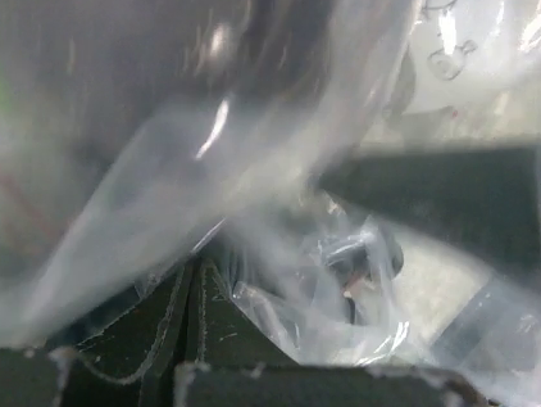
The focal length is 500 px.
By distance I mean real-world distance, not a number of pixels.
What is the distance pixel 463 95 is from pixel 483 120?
0.02m

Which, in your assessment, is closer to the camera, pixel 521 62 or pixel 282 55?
pixel 282 55

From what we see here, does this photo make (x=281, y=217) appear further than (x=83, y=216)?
Yes

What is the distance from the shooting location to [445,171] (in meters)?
0.13

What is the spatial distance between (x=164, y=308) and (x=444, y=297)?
0.20 m

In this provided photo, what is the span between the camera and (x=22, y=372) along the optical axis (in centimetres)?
3.1

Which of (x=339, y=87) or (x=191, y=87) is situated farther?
(x=339, y=87)

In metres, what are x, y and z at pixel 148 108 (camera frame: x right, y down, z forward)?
(-0.033, -0.025, 0.131)

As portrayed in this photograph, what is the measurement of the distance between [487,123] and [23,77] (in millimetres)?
173

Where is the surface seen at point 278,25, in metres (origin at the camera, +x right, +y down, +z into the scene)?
(0.002, -0.049, 0.138)

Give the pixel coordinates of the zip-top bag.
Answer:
(230, 166)

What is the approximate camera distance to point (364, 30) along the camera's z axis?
0.15 metres

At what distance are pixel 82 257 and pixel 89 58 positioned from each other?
0.190 feet

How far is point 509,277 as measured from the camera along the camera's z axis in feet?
0.39

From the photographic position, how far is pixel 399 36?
0.16m

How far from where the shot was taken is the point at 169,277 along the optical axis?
12.0cm

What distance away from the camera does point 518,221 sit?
0.12m

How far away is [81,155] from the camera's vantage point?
0.13 meters
